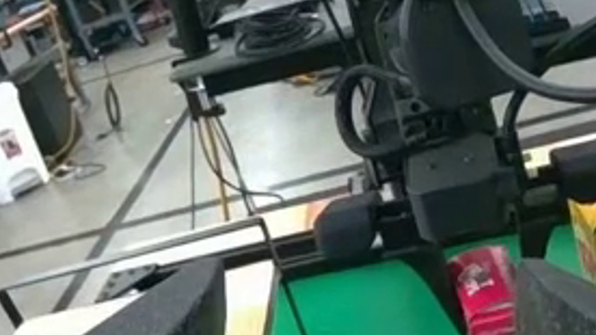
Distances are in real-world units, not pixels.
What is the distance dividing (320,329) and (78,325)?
235 millimetres

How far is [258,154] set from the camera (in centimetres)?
336.4

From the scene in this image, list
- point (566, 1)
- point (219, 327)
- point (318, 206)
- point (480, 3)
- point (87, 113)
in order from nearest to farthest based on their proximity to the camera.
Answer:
point (219, 327) < point (480, 3) < point (318, 206) < point (566, 1) < point (87, 113)

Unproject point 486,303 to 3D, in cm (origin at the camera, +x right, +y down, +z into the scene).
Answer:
(11.0, 7.9, 40.7)

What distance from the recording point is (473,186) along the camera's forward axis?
0.34 meters

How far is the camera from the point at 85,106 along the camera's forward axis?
4.98 meters

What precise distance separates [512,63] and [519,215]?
0.12m

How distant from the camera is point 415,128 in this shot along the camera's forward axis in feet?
1.26

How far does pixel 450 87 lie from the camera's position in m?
0.33

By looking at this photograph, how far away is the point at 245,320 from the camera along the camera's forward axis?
42.4 centimetres

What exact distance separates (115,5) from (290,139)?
8.050 feet

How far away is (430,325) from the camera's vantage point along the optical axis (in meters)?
0.60

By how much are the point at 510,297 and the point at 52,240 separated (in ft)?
10.20

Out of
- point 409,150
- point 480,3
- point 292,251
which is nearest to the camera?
point 480,3

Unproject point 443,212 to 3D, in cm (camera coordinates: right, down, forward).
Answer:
(7.4, 2.3, 35.4)

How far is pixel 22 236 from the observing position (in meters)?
3.42

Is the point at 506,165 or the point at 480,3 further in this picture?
the point at 506,165

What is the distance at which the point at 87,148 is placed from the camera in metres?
4.38

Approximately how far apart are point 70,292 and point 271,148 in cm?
115.8

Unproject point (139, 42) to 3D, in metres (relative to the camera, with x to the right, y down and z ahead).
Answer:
(-1.216, -0.961, 5.384)

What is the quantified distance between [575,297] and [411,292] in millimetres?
571

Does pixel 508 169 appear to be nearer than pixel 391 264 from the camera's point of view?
Yes

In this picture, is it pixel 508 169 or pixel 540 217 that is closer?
pixel 508 169
